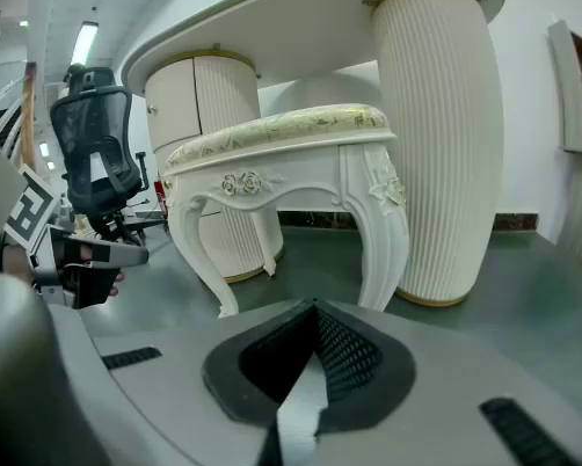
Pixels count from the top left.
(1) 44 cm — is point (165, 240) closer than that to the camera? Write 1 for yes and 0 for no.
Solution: 0
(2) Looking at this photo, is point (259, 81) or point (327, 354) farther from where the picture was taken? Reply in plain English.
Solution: Seen from the camera, of point (259, 81) and point (327, 354) the further one is point (259, 81).
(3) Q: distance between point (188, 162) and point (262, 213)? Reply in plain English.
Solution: The Euclidean distance from point (188, 162) to point (262, 213) measures 31 cm.
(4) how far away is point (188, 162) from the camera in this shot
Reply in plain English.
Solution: The estimated depth of point (188, 162) from the camera is 24 cm.
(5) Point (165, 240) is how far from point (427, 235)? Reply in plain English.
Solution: Measured point to point, point (427, 235) and point (165, 240) are 138 cm apart.
